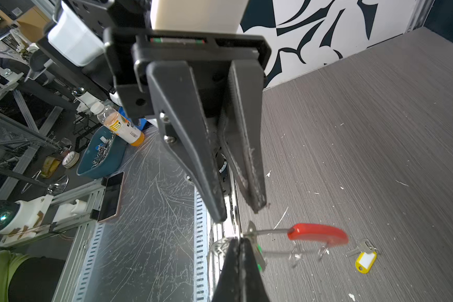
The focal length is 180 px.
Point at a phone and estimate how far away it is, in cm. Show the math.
Location: (110, 205)
Edges: (107, 220), (115, 174)
Span in the image = sqrt((115 - 107)^2 + (220 - 174)^2) = 47 px
Actual span ≈ 16.0 cm
Distance = focal length * actual span / span in the image = 180 * 16.0 / 47 = 61.3 cm
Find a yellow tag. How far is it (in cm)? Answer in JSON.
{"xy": [365, 261], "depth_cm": 33.5}
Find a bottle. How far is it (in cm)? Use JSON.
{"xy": [110, 118], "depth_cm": 63.7}
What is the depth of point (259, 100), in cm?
10.9
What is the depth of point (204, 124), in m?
0.094
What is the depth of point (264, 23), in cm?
56.6
